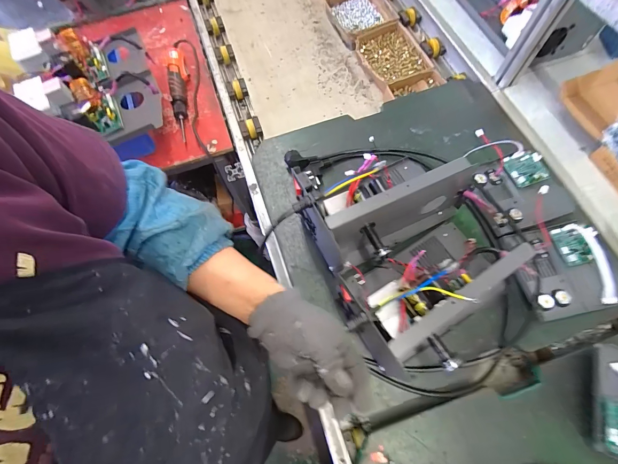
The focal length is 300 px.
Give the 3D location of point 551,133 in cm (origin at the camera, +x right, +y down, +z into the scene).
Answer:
(56.6, -22.9, 70.9)

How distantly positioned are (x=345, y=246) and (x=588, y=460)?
500 millimetres

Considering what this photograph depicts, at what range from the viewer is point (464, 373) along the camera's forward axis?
0.51 m

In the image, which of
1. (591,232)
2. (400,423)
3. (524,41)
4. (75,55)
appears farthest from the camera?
(75,55)

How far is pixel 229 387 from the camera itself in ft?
1.04

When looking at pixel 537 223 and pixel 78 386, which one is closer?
pixel 78 386

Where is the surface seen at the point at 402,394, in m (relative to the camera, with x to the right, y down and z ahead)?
(0.154, 0.268, 0.502)

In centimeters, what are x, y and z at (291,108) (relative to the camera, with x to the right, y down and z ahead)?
(-4.9, -34.9, 85.7)

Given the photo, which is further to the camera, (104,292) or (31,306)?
(104,292)

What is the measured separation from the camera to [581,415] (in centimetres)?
48.2

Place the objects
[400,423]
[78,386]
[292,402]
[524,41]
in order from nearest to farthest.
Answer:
[78,386], [400,423], [524,41], [292,402]

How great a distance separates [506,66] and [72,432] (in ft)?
3.08

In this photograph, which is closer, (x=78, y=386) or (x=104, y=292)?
(x=78, y=386)

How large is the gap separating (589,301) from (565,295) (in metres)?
0.04

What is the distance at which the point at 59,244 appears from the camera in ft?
0.57

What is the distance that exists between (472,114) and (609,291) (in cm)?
44.2

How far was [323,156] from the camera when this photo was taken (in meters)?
0.68

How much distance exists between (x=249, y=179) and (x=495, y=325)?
0.57 m

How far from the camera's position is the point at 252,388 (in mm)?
366

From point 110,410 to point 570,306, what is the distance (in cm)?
67.0

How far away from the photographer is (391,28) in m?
0.91

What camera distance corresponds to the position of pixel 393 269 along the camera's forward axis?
0.56m

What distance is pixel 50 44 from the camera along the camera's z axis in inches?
27.60
